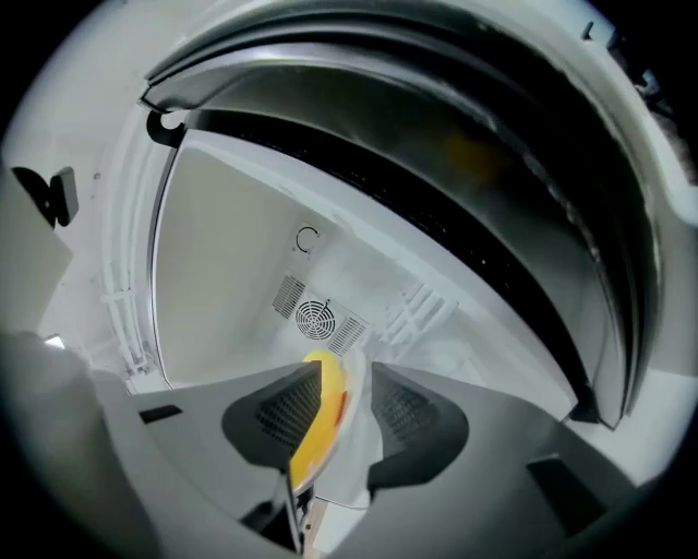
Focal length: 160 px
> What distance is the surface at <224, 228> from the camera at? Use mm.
Somewhere near 165 millimetres.
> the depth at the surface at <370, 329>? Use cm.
Close to 29.1 centimetres.
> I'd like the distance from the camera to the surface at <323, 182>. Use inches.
Its depth is about 2.4 inches.
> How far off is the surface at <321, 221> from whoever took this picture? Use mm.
It's roughly 270 millimetres from the lens.
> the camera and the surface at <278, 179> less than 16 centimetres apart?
Yep.
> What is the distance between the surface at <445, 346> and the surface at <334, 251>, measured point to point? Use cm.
Roughly 25.5 centimetres in a straight line.
